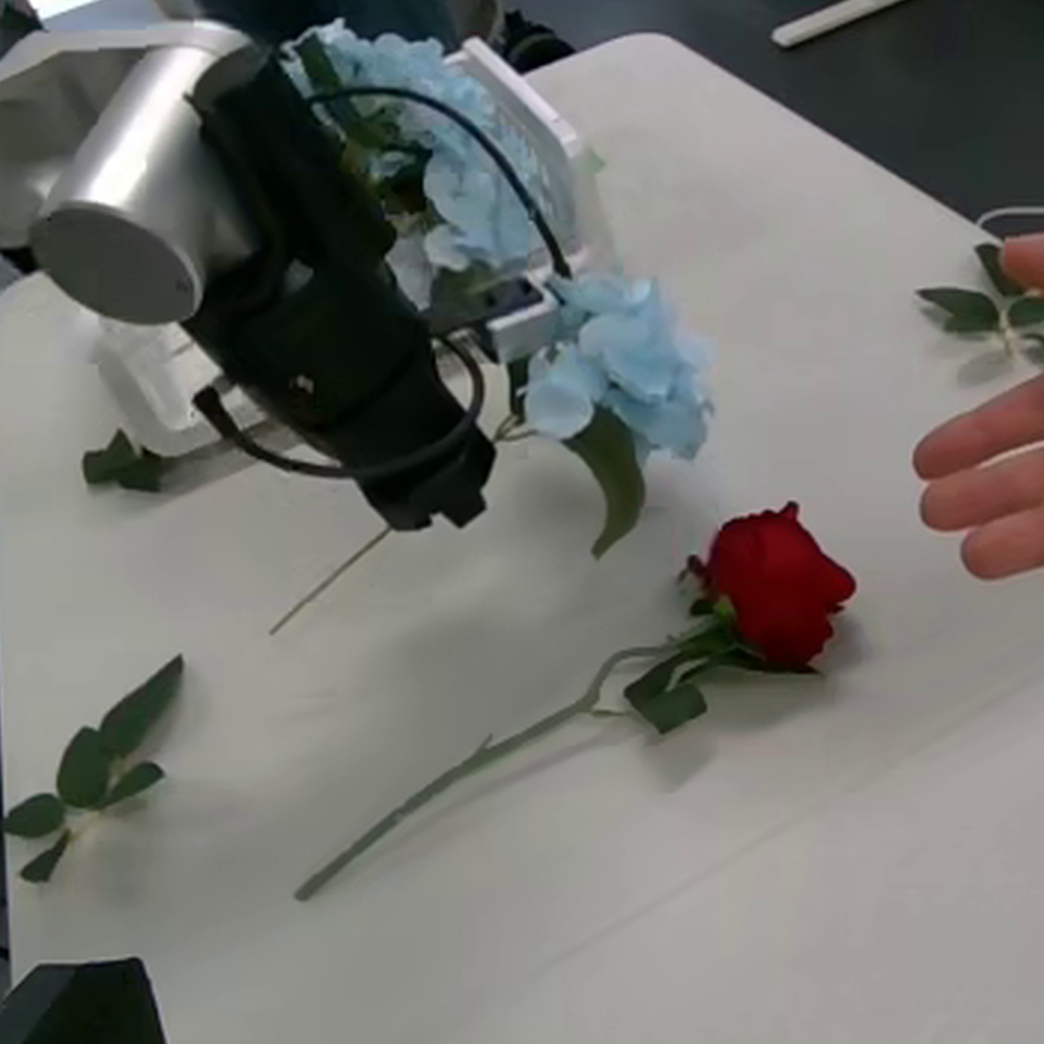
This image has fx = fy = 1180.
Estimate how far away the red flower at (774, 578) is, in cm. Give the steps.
True size ≈ 7.9 cm
Edge pixels: (731, 522), (826, 644)
Size in the image = √((826 - 731)² + (644 - 522)²) = 155 px
Depth = focal length × true size / size in the image = 1180 × 7.9 / 155 = 60.1 cm
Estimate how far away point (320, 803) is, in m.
0.597
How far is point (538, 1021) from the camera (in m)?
0.492
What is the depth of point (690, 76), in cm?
115.7
